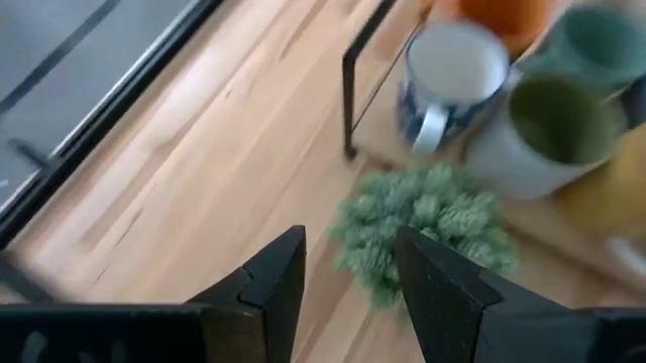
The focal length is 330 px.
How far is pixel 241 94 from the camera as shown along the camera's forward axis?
0.45 metres

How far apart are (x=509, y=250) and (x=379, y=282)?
0.345ft

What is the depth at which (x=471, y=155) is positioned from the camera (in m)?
0.34

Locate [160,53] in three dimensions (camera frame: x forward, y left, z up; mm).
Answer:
(458, 232, 184)

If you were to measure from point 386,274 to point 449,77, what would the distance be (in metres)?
0.17

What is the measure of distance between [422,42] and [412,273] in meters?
0.25

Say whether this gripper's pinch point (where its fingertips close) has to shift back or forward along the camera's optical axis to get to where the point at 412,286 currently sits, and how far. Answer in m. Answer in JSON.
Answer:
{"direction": "back", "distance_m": 0.019}

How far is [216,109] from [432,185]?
1.022 feet

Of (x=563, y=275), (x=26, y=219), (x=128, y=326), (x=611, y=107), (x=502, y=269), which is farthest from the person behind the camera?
(x=26, y=219)

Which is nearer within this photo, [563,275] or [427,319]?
[427,319]

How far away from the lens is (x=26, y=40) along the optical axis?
1705mm

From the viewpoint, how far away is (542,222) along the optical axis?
332 mm

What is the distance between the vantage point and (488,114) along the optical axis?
0.30m

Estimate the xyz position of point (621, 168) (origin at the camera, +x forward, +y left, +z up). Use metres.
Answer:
(0.259, -0.237, 0.012)

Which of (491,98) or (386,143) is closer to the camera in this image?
(491,98)

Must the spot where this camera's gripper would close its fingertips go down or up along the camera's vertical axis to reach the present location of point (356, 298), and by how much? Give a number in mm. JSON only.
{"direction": "down", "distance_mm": 106}

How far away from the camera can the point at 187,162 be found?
0.42m

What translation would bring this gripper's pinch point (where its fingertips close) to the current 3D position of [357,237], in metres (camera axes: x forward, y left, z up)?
(0.169, -0.018, -0.026)

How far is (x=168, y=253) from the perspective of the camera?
379mm

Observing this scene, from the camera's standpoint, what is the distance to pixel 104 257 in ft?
1.25

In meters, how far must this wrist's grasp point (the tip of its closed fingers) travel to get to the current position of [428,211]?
0.16

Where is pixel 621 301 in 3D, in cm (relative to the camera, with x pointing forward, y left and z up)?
(34.5, -31.5, -12.5)

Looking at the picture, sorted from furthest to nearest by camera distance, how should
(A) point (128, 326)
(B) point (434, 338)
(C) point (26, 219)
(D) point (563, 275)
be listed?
1. (C) point (26, 219)
2. (D) point (563, 275)
3. (B) point (434, 338)
4. (A) point (128, 326)

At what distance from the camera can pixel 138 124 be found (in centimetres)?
43.8

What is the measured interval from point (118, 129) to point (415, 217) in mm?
404

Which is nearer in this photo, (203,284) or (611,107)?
(611,107)

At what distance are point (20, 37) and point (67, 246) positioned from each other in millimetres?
2029
